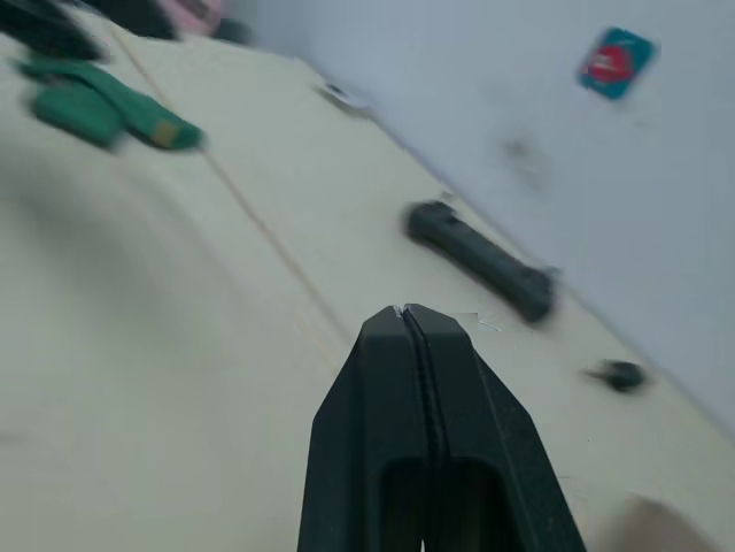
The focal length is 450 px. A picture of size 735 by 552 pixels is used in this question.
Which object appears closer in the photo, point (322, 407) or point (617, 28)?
point (322, 407)

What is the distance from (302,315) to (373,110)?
0.565 m

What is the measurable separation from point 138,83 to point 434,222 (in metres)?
0.388

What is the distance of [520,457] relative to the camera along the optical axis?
0.200 feet

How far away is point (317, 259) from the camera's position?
0.416m

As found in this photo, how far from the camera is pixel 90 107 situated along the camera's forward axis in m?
0.414

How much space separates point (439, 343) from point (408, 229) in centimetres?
46.2

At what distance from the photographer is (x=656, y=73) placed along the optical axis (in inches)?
20.93

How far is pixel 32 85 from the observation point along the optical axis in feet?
1.392

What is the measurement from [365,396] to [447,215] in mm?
479

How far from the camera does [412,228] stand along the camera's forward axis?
20.35 inches

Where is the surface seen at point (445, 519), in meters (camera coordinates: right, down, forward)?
(0.011, 0.034, 0.062)

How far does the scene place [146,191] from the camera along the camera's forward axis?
0.389 metres

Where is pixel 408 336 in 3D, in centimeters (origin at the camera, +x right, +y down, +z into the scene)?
(0.7, 1.0, 7.6)

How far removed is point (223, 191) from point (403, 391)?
41.1cm

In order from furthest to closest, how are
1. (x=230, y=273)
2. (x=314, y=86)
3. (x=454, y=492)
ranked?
(x=314, y=86) → (x=230, y=273) → (x=454, y=492)

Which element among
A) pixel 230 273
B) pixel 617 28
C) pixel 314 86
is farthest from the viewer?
pixel 314 86

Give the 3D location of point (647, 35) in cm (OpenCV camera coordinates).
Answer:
(33.6, -28.6, 53.1)

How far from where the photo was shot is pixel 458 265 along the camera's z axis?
20.67 inches

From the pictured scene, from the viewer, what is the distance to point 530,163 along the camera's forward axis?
2.111 feet

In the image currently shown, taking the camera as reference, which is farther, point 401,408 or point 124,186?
point 124,186

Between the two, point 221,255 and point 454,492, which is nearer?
point 454,492
